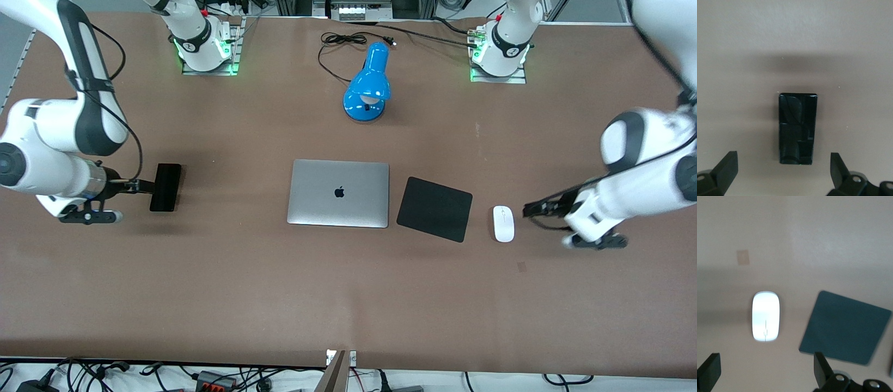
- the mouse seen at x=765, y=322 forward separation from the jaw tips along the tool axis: 7.0 inches.
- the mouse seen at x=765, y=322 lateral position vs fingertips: 0.7 inches to the left.
